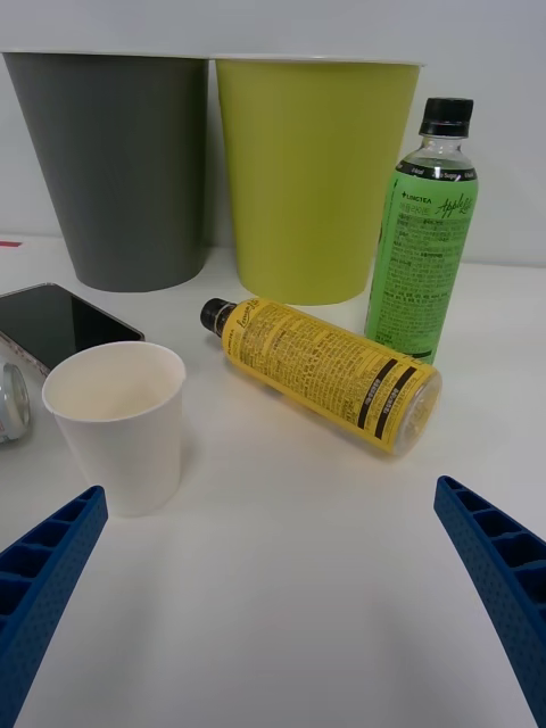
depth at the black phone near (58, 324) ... 0.377m
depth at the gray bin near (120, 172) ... 0.427m
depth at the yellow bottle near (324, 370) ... 0.296m
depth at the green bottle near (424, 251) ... 0.315m
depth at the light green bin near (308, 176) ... 0.410m
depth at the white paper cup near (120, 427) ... 0.210m
